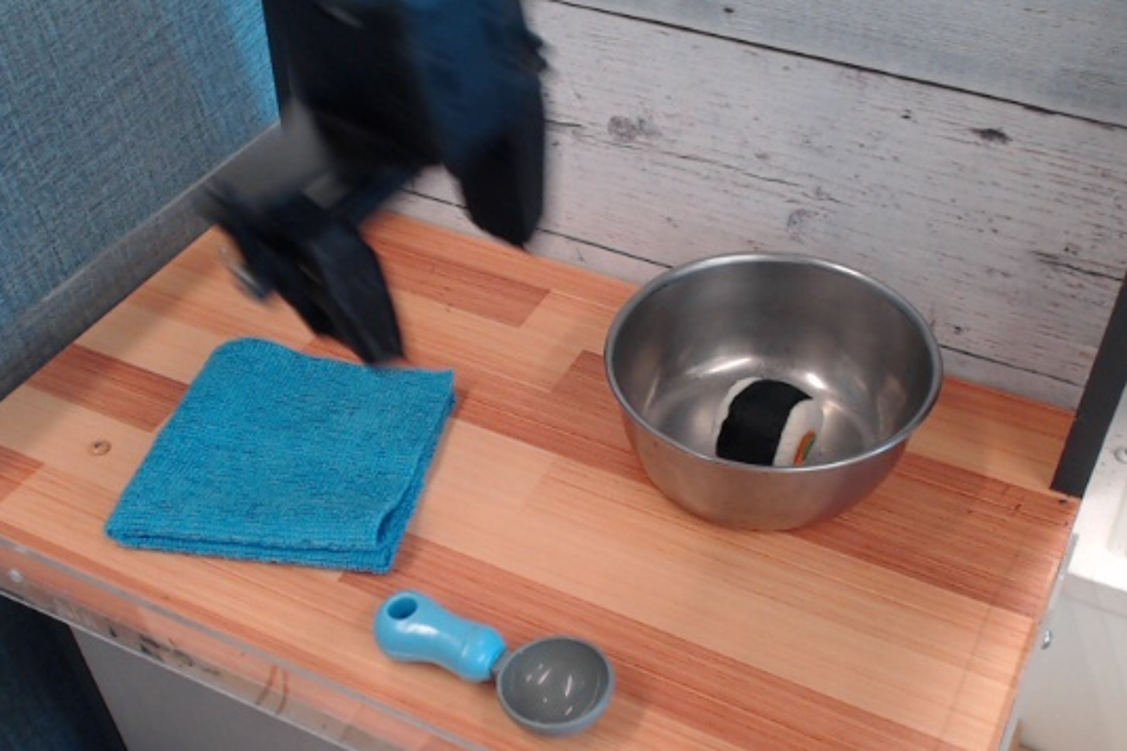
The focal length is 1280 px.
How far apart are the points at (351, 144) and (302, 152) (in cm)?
1.1
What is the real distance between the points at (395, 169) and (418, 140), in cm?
3.5
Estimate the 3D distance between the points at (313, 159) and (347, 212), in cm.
2.3
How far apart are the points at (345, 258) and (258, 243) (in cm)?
1.9
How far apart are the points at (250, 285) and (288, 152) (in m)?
0.033
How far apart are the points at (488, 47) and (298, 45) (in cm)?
4.3
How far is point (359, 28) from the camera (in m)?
0.260
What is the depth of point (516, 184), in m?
0.340
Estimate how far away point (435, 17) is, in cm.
25.8
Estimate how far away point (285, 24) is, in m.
0.277
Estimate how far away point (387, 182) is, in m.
0.309
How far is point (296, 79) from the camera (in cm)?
29.1
